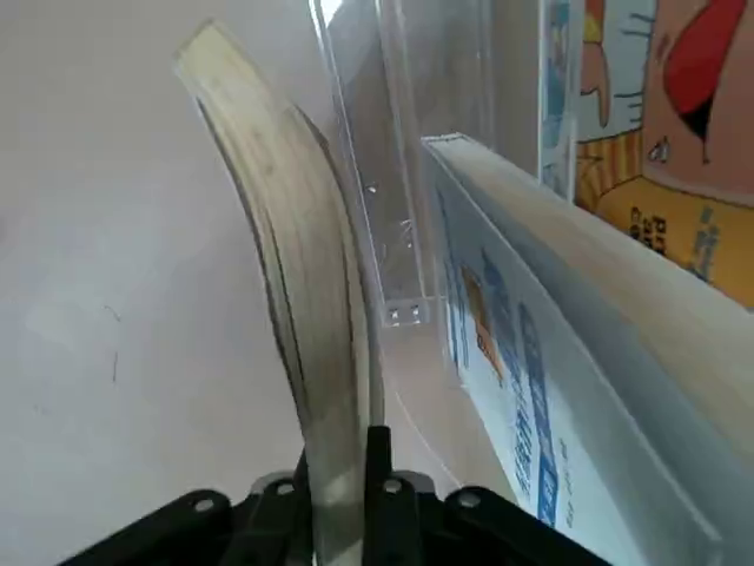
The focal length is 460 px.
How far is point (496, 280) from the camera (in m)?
0.192
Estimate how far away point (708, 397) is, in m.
0.093
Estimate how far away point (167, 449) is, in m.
0.561
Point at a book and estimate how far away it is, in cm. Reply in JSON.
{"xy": [273, 150], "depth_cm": 10.5}
